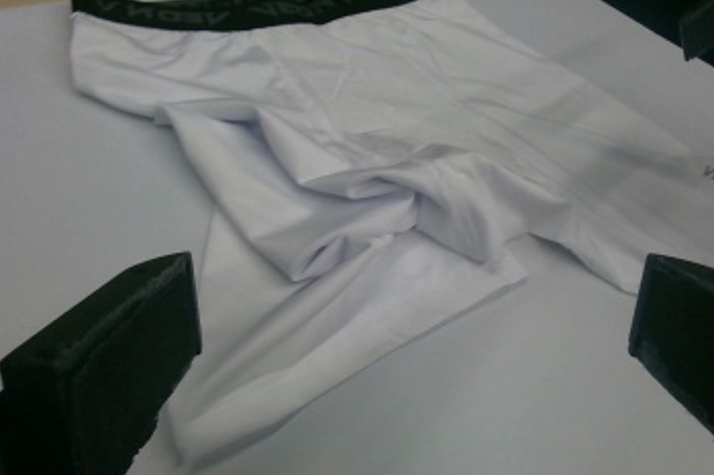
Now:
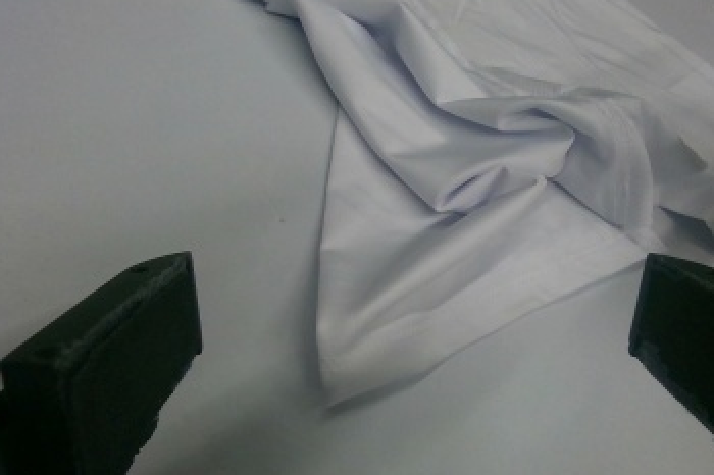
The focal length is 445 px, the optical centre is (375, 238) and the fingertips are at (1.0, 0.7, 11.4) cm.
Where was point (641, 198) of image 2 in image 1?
[486, 237]
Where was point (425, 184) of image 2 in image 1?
[283, 259]
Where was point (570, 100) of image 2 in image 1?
[403, 167]
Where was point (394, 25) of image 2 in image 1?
[259, 120]
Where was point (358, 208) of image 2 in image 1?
[226, 290]
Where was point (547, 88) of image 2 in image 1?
[403, 150]
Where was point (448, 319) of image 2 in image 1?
[302, 374]
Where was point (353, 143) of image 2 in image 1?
[227, 231]
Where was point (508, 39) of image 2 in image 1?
[383, 103]
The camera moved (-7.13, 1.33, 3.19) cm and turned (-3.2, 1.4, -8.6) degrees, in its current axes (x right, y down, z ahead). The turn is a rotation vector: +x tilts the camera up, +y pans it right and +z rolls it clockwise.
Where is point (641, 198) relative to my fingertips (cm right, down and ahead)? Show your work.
Match in image 1: (486, 237)
Lens distortion: small
Without the rotation = (486, 237) rotated by (3.2, -1.4, 8.6) degrees = (475, 228)
Shift in x = 475 - 641 = -166 px
Pixels from centre = 475 - 375 = 100 px
Depth = (focal length * move right - pixels from centre * move ahead) / shift = (445 * (-7.13) - 100 * 3.19) / (-166) = (-3172.85 - 319) / (-166) = -3491.85 / (-166) = 21.0 cm
Right of the camera = (x - centre x) * depth / focal length = (641 - 375) * 21.0 / 445 = 12.6 cm
Down from the camera = (y - centre y) * depth / focal length = (198 - 238) * 21.0 / 445 = -1.9 cm
From the fingertips = (right, down, depth) - fingertips = (12.6, -1.9, 21.0) - (1.0, 0.7, 11.4) = (11.6, -2.6, 9.6) cm
Between the fingers? no
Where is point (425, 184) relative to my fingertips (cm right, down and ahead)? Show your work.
Match in image 1: (283, 259)
Lens distortion: small
Without the rotation = (283, 259) rotated by (3.2, -1.4, 8.6) degrees = (271, 219)
Shift in x = 271 - 425 = -154 px
Pixels from centre = 271 - 375 = -104 px
Depth = (focal length * move right - pixels from centre * move ahead) / shift = (445 * (-7.13) - (-104) * 3.19) / (-154) = (-3172.85 - (-331.76)) / (-154) = -2841.09 / (-154) = 18.4 cm
Right of the camera = (x - centre x) * depth / focal length = (425 - 375) * 18.4 / 445 = 2.1 cm
Down from the camera = (y - centre y) * depth / focal length = (184 - 238) * 18.4 / 445 = -2.2 cm
From the fingertips = (right, down, depth) - fingertips = (2.1, -2.2, 18.4) - (1.0, 0.7, 11.4) = (1.1, -2.9, 7.0) cm
Between the fingers? no
